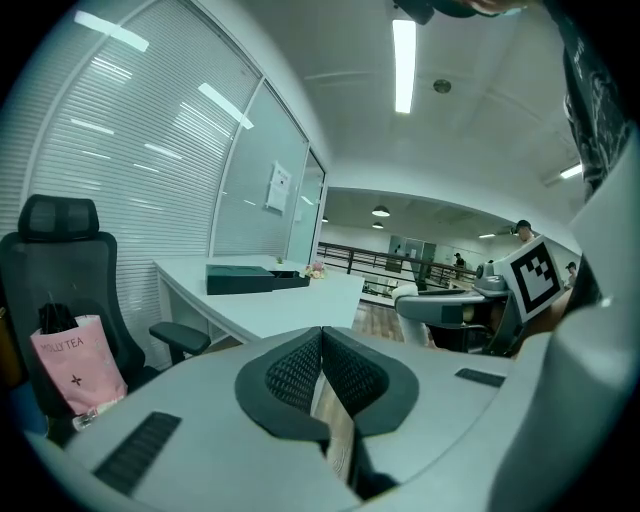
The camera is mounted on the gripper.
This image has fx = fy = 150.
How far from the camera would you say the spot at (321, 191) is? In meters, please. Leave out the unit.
2.95

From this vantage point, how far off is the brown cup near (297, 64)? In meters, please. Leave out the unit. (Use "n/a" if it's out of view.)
n/a

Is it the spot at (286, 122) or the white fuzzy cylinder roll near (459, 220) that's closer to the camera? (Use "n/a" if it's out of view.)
n/a

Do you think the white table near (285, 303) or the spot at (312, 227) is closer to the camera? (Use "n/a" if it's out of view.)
white table near (285, 303)

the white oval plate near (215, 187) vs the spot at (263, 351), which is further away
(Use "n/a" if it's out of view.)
n/a

